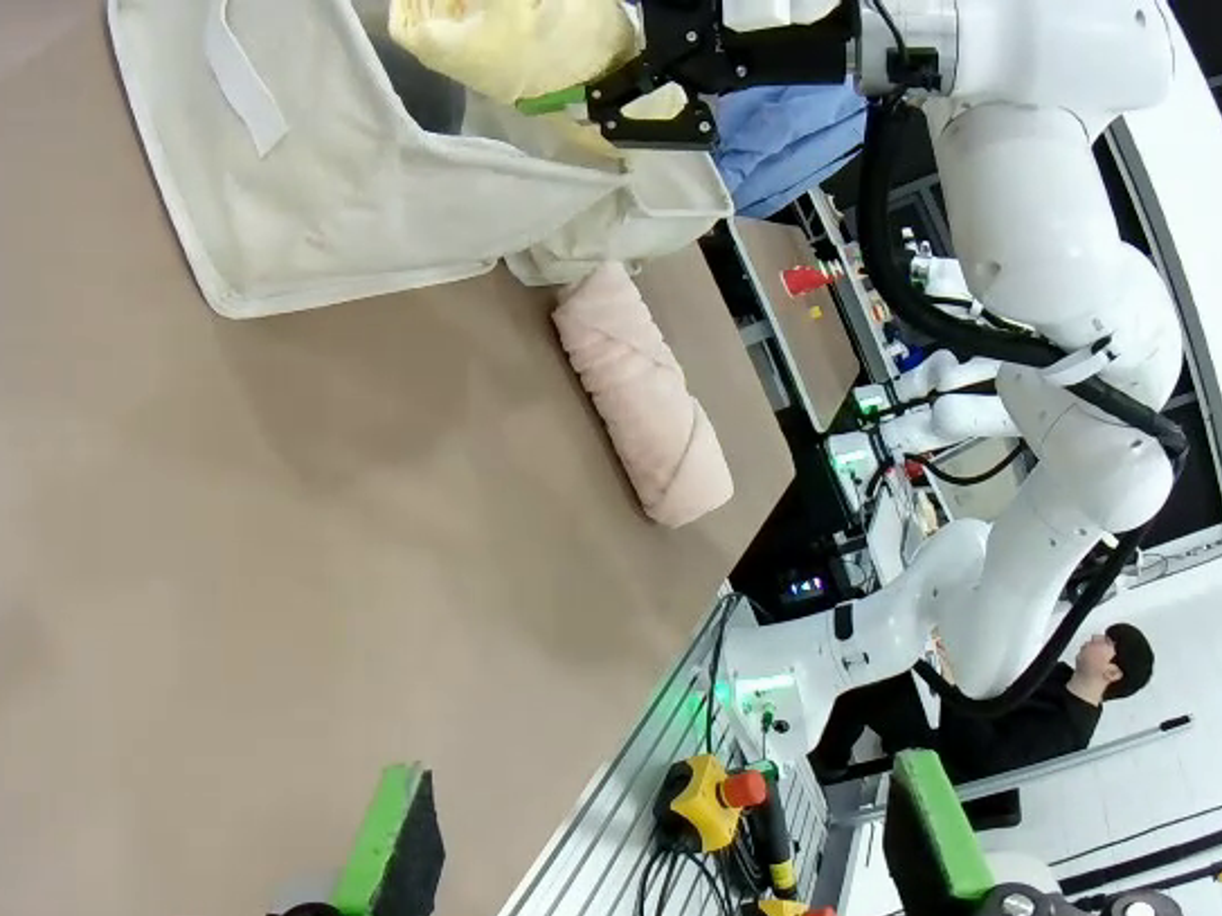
The camera is separated from the pale pink towel at (642, 394) by 0.63m.
The actual length of the pale pink towel at (642, 394) is close to 0.21m.
The true width of the pale pink towel at (642, 394) is 0.08m.
